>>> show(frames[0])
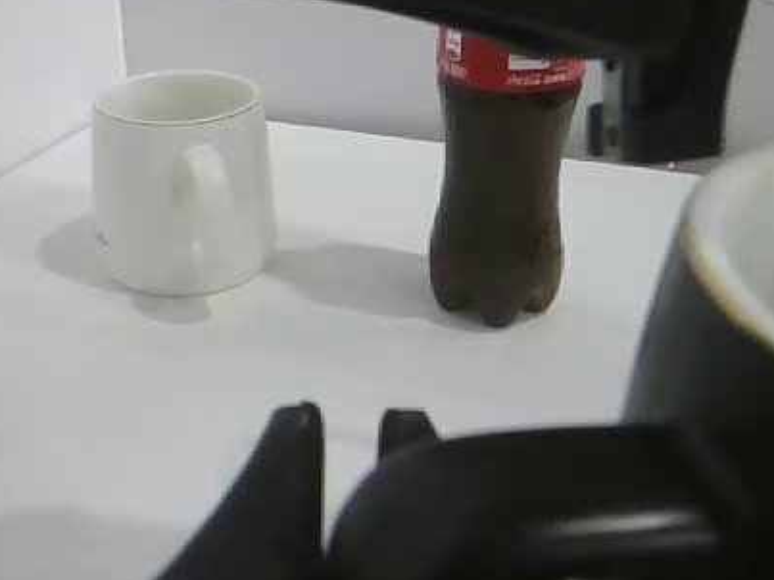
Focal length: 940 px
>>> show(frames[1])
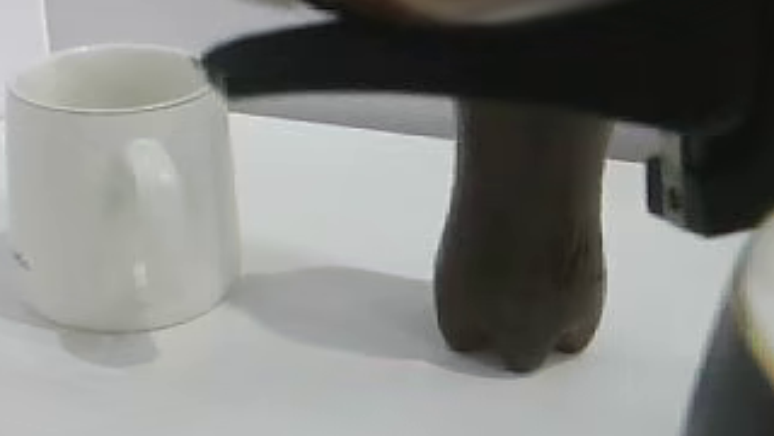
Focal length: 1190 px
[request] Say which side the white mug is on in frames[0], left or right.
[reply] left
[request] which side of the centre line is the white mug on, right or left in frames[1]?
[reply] left
